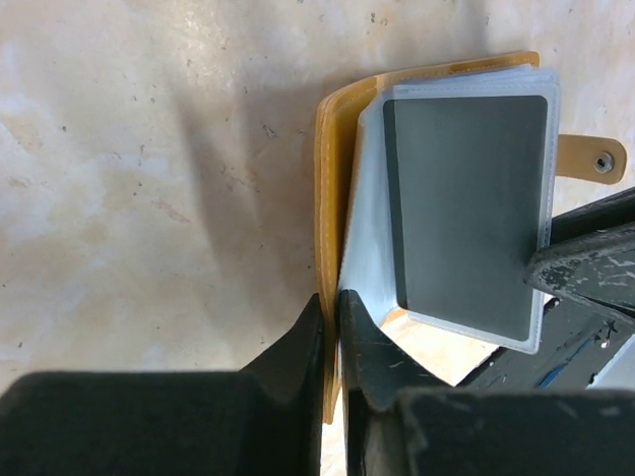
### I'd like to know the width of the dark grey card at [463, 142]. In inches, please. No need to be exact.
2 in

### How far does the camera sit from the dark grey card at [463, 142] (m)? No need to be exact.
0.14 m

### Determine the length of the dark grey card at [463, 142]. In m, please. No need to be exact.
0.08 m

